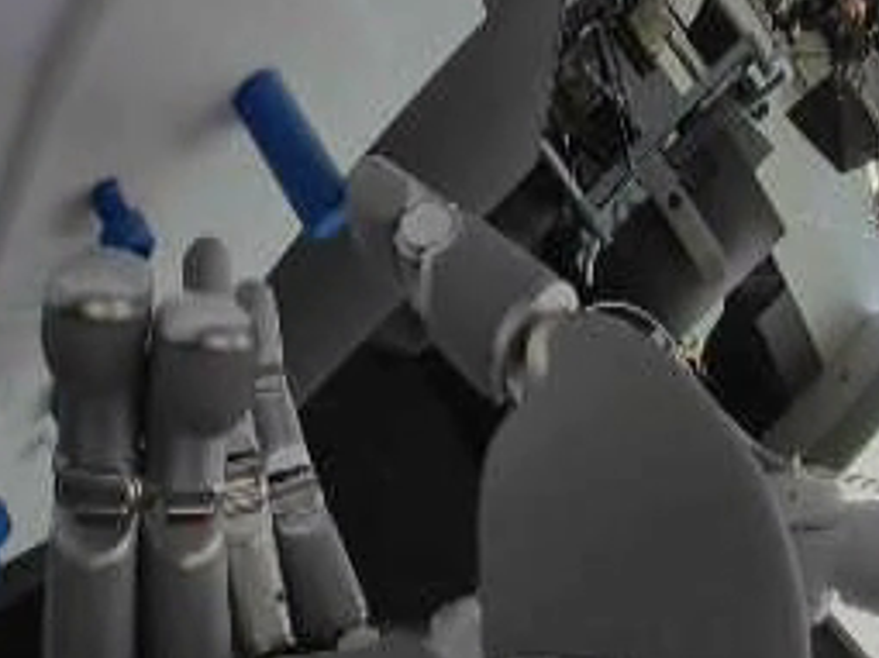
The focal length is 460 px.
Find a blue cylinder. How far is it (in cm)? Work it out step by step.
Pixel: (298, 160)
Edge pixels: (251, 75), (337, 228)
Span in the image = √((337 - 251)² + (228 - 75)²) = 176 px
Real span ≈ 4.6 cm
Depth = focal length · real span / span in the image = 460 · 4.6 / 176 = 12.0 cm
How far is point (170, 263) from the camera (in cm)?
16.8
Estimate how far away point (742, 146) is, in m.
1.029
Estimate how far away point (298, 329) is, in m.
0.391
